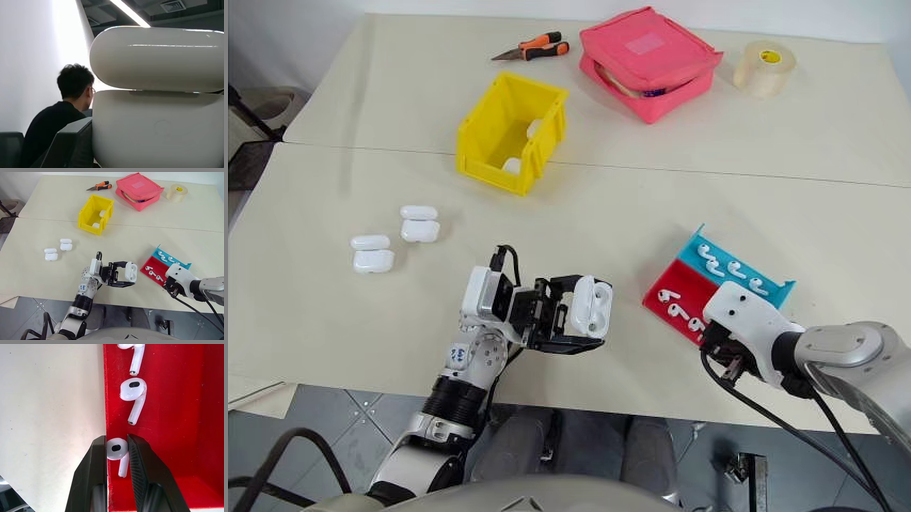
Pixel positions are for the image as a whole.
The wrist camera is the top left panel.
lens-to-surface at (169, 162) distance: 8.0cm
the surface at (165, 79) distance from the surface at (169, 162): 2.8cm
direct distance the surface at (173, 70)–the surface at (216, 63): 1.3cm
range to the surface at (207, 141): 8.0cm
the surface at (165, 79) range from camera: 7.9cm
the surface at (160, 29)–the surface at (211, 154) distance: 4.5cm
